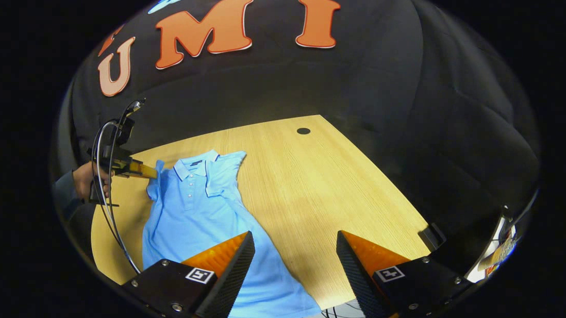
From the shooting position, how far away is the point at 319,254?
0.777ft

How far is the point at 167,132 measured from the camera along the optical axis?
1.913ft

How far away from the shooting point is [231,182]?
384 mm

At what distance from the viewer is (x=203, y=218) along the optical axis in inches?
12.04

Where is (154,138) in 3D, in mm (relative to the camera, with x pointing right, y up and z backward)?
(-584, 112, -573)

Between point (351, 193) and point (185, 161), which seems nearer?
point (351, 193)

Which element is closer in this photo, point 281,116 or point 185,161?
point 185,161

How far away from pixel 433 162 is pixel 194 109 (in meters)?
1.01

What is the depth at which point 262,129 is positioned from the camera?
2.125ft

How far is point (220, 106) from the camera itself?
1.899ft

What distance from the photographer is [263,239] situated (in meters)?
0.26

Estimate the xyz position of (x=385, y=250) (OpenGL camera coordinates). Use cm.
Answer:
(7.4, -7.5, -8.4)

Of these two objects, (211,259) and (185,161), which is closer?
(211,259)

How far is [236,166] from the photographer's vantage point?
1.433ft

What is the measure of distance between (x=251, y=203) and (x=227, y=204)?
2.17 inches

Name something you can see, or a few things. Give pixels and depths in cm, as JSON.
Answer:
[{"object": "shirt", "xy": [193, 217], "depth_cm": 30.5}]

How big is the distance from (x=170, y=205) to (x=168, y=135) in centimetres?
41.8

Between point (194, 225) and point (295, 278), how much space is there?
0.23 m
